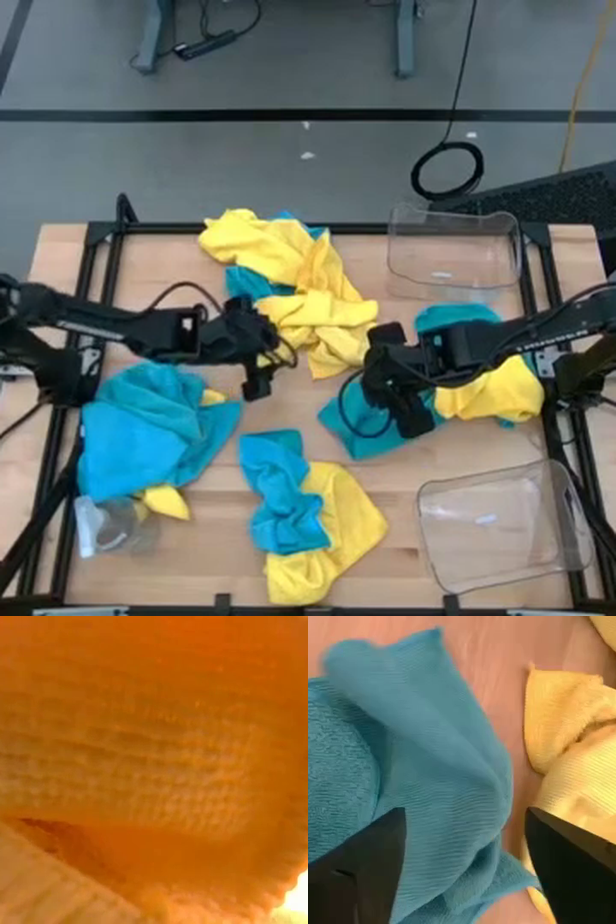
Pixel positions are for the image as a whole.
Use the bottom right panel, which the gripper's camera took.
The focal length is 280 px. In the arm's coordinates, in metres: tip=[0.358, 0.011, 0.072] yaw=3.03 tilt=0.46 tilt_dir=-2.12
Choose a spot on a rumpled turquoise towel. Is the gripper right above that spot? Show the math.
Rumpled turquoise towel: at (413, 778)
Spot straight below the gripper: (449, 811)
Error right in the picture ~ -0.017 m
Error up in the picture ~ 0.017 m
Picture right, in the arm's axes = (cos(yaw), sin(yaw)) = (cos(3.03), sin(3.03)) = (-0.994, 0.111)
Picture up, in the arm's axes = (-sin(yaw), cos(yaw)) = (-0.111, -0.994)
Move = error right * picture right + error up * picture up = -0.017 * (-0.994, 0.111) + 0.017 * (-0.111, -0.994) = (0.015, -0.019) m
New position = tip + move = (0.358, 0.011) + (0.015, -0.019) = (0.373, -0.008) m
Length of the move = sqrt(0.015**2 + (-0.019)**2) = 0.024 m
Lined up (within 0.02 m)? 0.024 >= 0.02, so no
